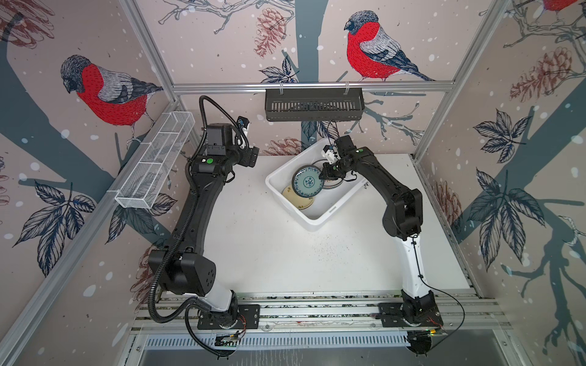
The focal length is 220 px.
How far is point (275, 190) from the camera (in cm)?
91.7
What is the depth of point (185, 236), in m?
0.439
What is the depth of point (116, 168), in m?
0.704
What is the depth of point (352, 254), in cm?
89.2
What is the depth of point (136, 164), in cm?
71.7
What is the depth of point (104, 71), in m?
0.656
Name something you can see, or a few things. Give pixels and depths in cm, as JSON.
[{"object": "white wire mesh basket", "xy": [144, 184], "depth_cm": 72.5}]
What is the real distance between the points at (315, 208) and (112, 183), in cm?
73.1
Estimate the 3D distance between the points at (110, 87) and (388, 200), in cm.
88.7
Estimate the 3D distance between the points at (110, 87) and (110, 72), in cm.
4.3
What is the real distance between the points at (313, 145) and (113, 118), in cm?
76.0
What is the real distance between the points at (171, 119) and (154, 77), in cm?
16.8
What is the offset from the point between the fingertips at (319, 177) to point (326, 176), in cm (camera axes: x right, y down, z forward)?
1.9, -0.8, -11.2
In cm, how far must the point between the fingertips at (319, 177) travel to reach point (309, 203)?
12.8
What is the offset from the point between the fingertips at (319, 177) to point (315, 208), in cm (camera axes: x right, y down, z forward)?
-1.4, 13.8, 3.4
